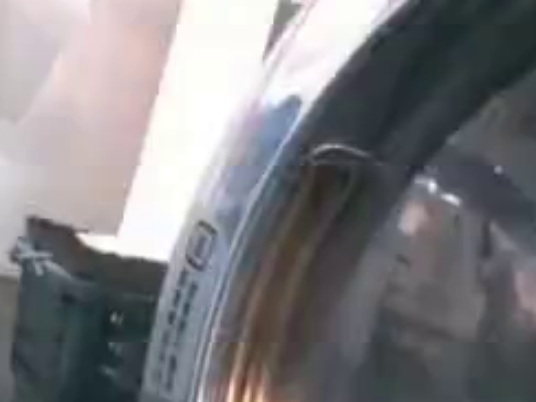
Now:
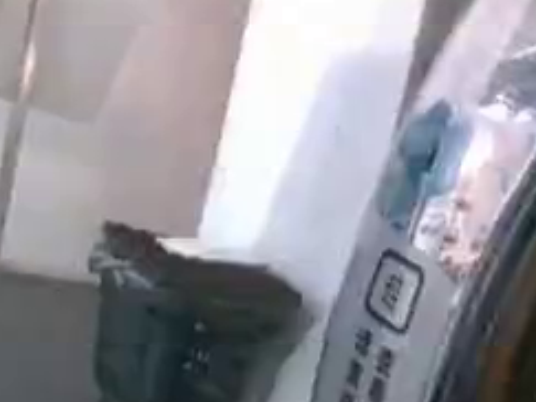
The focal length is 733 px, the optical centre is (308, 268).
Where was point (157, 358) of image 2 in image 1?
[74, 346]
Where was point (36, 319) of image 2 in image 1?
out of view
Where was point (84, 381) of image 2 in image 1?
[2, 369]
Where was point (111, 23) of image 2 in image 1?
[44, 29]
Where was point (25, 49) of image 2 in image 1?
out of view
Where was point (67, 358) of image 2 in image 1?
out of view
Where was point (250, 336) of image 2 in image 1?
hidden
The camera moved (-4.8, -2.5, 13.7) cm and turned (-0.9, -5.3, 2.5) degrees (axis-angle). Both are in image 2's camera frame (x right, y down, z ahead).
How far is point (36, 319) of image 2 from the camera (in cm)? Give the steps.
In image 1: out of view, so can't triangulate
Depth by eye ≈ 252.2 cm
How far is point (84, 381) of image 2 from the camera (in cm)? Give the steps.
In image 1: (2, 369)
Lens distortion: small
Without the rotation = (2, 369) rotated by (0.9, 5.3, -2.5) degrees = (84, 365)
Disparity in y = 365 - 381 = -16 px
Pixels from centre = 365 - 268 = 97 px
Depth = (focal length * move down - pixels from centre * move ahead) / disparity = (733 * (-2.5) - 97 * 13.7) / (-16) = (-1832.5 - 1328.9) / (-16) = -3161.4 / (-16) = 197.6 cm
